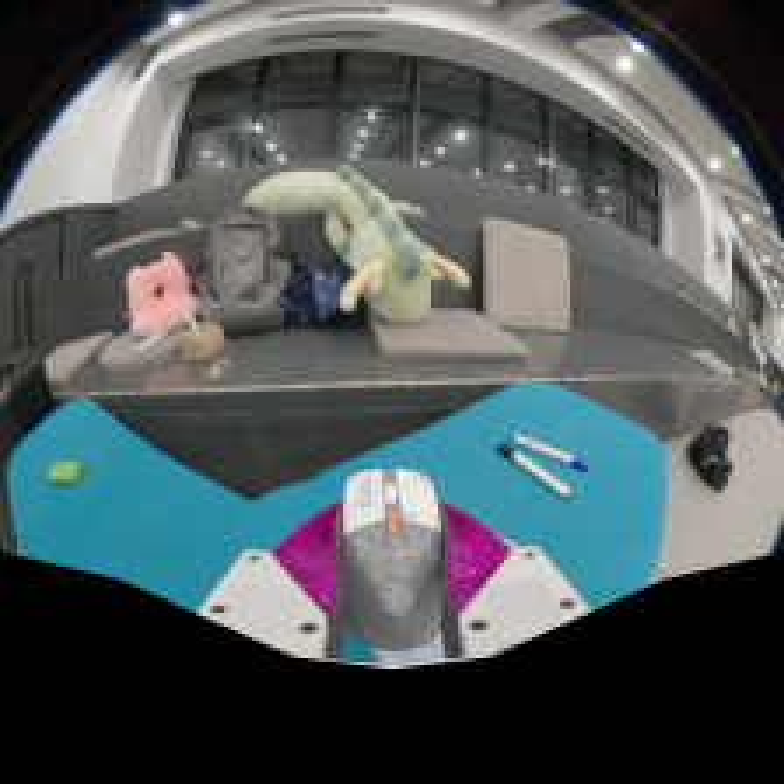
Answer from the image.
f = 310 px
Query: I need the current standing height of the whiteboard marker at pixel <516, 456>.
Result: As it sits, the whiteboard marker at pixel <516, 456> is 1.6cm tall.
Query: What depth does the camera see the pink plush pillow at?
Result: In this image, the depth of the pink plush pillow is roughly 86.1cm.
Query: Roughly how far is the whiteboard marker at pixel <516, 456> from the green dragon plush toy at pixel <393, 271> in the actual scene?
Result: The direct distance between the whiteboard marker at pixel <516, 456> and the green dragon plush toy at pixel <393, 271> works out to 60.5cm.
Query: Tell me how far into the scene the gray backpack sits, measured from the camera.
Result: By my estimate, the gray backpack is 86.2cm from the camera.
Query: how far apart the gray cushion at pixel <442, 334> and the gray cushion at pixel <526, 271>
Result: The estimated distance from the gray cushion at pixel <526, 271> to the gray cushion at pixel <442, 334> is 56.4cm.
